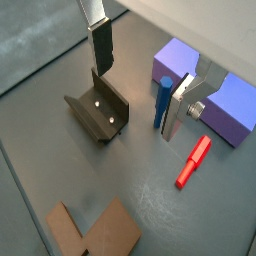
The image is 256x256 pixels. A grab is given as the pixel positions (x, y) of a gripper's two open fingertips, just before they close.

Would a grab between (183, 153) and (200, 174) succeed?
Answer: Yes

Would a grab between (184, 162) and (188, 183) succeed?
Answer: No

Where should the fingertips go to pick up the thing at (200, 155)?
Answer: [[183, 154], [202, 173]]

